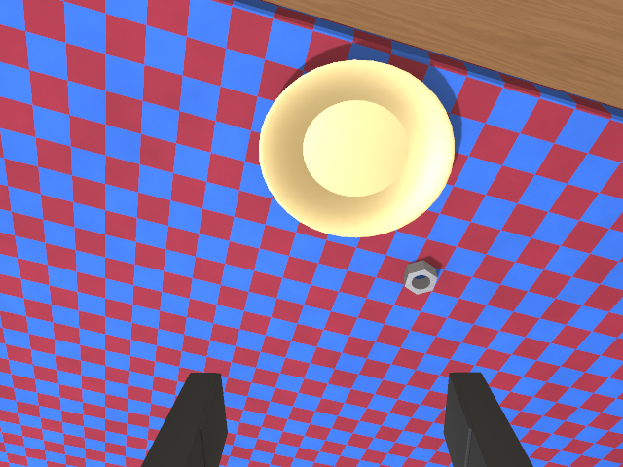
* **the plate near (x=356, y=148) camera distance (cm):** 36.3
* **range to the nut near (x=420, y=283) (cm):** 43.3
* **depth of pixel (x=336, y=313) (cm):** 47.2
